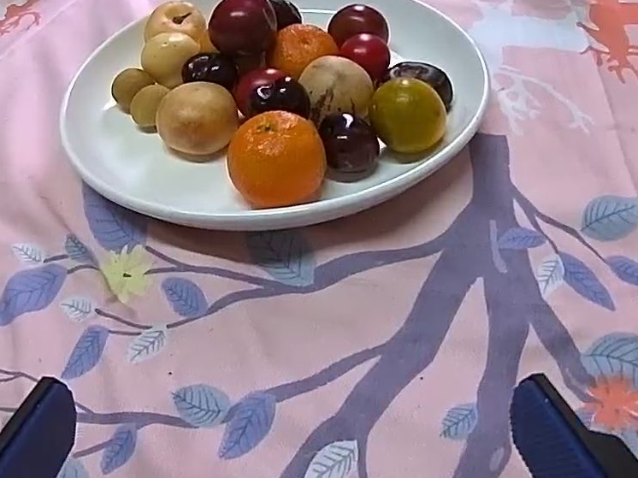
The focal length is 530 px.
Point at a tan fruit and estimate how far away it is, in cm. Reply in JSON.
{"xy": [196, 119], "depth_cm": 26.4}
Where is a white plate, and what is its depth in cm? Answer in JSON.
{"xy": [124, 162], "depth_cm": 28.6}
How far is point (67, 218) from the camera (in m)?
0.269
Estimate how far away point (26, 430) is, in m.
0.085
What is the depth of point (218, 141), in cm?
27.4
